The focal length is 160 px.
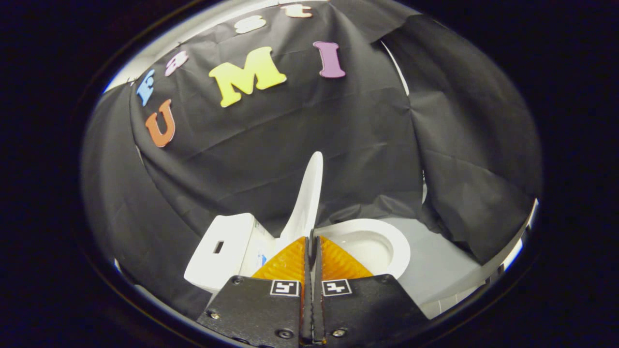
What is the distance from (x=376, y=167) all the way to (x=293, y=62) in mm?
938

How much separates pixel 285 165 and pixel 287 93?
498 mm

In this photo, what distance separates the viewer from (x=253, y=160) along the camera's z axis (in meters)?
0.898

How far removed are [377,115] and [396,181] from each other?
554 millimetres

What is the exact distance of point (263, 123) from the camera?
78.9cm

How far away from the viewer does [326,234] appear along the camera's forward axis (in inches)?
21.46

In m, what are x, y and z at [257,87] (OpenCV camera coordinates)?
(-0.302, -0.544, 0.664)

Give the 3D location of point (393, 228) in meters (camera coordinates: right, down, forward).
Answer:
(0.286, 0.214, 0.475)

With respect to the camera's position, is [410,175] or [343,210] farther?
[343,210]

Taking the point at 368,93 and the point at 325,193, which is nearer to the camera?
the point at 368,93

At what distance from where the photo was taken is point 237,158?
0.869 m

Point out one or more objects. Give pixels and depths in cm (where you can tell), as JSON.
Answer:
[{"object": "seat ring", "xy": [400, 251]}, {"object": "white tank", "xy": [223, 246], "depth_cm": 37.1}, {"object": "open bowl", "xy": [370, 249], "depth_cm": 43.6}, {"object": "grey floor", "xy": [437, 270]}]

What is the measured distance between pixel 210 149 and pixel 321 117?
71.6 cm

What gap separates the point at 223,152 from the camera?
828mm

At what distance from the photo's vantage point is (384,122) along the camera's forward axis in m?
0.834

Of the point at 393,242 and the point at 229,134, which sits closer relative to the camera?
the point at 393,242

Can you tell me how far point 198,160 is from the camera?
80.9cm

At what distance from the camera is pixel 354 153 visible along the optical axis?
0.987 meters
